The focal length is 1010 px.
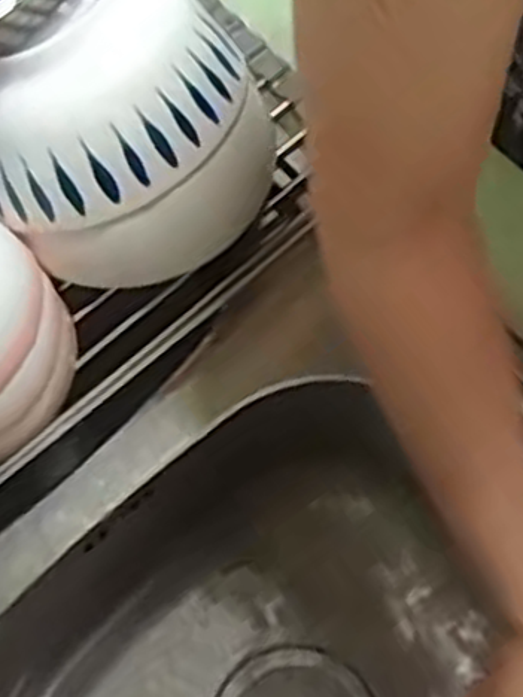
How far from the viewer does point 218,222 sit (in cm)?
50.1

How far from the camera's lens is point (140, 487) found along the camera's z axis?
53.4cm

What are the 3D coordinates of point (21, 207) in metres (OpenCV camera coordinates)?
(-0.114, -0.067, 0.473)

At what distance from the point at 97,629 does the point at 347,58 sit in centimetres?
45.2

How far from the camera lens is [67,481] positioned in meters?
0.530

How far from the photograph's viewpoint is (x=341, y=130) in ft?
1.118

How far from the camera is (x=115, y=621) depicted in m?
0.672

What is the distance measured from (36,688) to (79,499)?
0.184 metres

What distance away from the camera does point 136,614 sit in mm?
679

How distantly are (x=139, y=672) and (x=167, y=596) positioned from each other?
0.049 metres

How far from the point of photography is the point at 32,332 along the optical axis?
0.469 meters

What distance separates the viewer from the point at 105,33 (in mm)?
441

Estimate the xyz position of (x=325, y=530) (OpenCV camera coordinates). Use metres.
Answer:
(0.043, 0.120, 0.709)

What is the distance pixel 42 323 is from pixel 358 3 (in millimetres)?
237

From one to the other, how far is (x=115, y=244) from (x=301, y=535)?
0.300 metres

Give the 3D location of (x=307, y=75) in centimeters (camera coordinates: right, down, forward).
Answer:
(1.6, -9.5, 34.3)

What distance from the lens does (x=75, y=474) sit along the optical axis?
0.531 m

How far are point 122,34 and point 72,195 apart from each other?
0.078 metres
